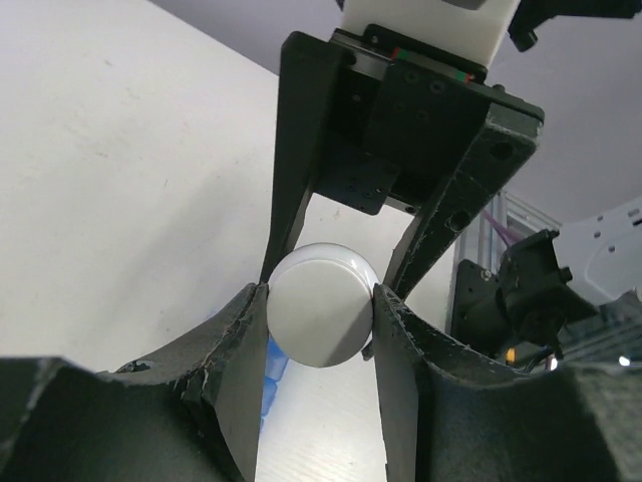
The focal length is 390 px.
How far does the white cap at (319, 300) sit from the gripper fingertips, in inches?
roughly 0.4 inches
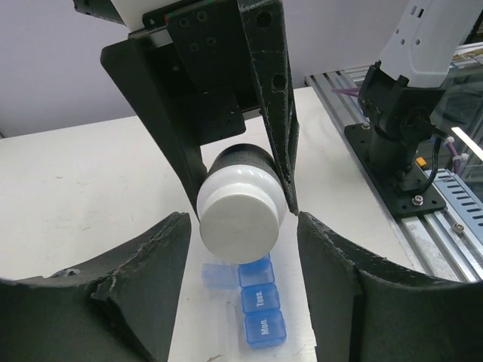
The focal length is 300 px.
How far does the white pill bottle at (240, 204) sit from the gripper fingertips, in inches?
roughly 0.5 inches
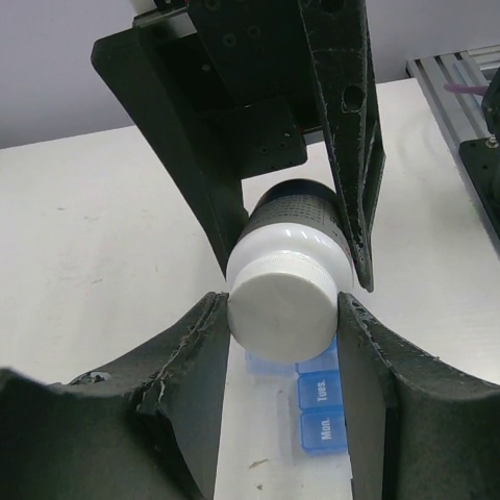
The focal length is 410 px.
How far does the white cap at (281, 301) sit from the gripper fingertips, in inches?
roughly 0.5 inches
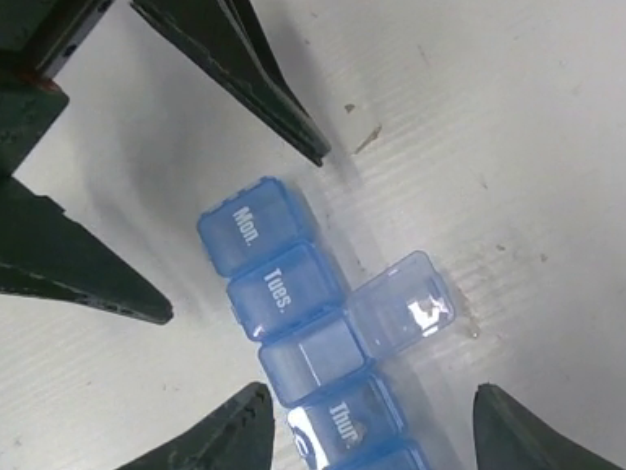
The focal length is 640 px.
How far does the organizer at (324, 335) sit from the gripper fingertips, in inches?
roughly 3.7 inches
